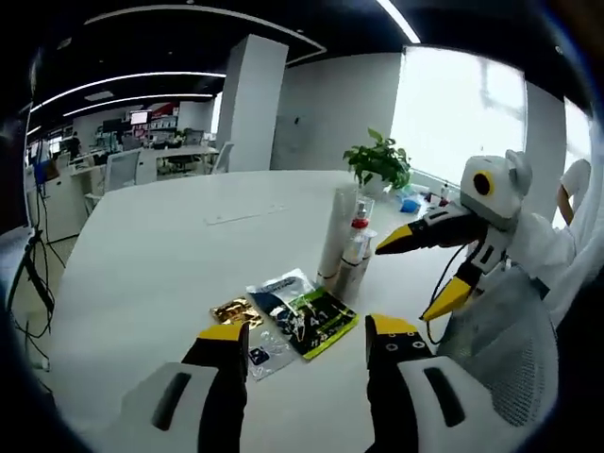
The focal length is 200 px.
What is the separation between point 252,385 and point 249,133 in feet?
9.90

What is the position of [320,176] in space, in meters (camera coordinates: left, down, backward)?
(-0.097, -0.327, -1.300)

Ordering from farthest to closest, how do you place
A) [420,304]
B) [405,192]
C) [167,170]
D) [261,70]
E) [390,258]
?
[167,170] > [261,70] > [405,192] > [390,258] > [420,304]

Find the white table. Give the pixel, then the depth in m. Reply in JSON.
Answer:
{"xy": [160, 245], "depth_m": 0.377}

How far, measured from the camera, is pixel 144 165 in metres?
1.57

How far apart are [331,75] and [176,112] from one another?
15.726 feet

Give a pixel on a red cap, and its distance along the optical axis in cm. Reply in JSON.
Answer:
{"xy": [360, 224], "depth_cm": 32.8}

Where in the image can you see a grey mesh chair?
(500, 349)

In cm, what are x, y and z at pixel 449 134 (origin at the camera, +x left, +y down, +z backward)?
(-169.6, -108.0, -171.4)

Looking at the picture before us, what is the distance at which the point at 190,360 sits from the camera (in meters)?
0.06

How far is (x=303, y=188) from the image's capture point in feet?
3.18

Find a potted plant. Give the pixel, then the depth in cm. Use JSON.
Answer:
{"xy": [377, 160], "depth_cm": 93.5}

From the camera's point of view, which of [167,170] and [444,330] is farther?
[167,170]

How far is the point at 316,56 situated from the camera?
265.1 cm

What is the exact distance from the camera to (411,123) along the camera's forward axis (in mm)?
2029

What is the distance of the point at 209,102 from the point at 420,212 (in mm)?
6572

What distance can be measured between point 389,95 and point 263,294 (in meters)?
2.84

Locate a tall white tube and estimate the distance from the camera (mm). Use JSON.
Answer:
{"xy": [337, 236], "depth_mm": 300}

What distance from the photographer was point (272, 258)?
0.42 metres

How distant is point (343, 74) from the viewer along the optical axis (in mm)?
2464

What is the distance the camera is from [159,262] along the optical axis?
0.33m

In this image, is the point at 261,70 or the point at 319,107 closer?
the point at 261,70
